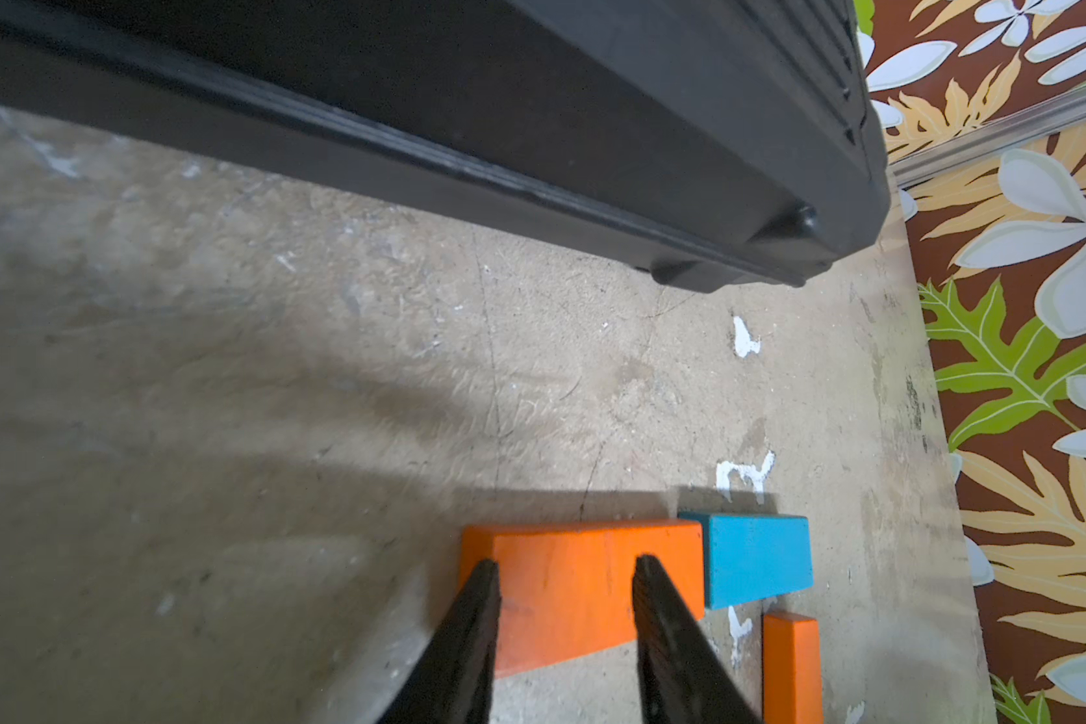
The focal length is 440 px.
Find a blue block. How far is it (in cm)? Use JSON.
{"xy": [756, 548], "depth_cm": 17.9}
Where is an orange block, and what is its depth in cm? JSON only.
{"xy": [566, 565], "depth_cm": 11.5}
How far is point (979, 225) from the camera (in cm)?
65.1
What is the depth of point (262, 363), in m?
0.09
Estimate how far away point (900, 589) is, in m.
0.35
